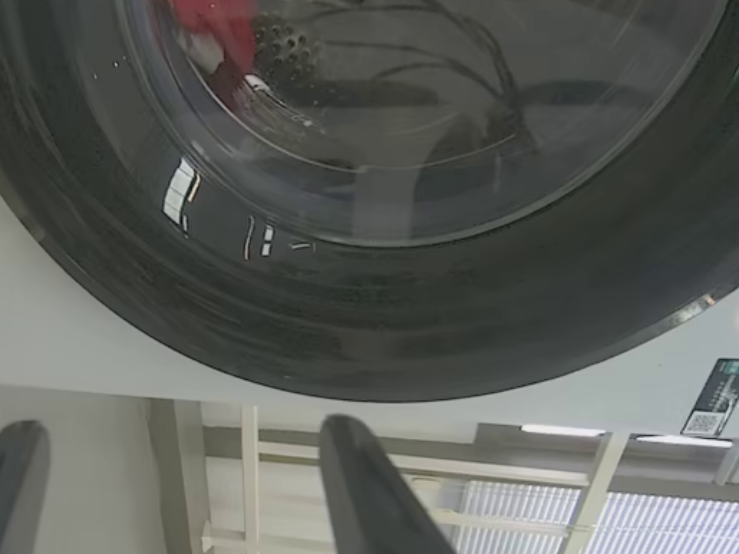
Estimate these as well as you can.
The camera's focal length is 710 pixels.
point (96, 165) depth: 37.2 centimetres
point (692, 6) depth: 38.9 centimetres
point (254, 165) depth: 43.5 centimetres
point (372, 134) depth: 44.7 centimetres
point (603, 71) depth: 41.0 centimetres
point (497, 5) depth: 41.2 centimetres
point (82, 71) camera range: 35.5 centimetres
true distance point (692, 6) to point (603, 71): 4.6 centimetres
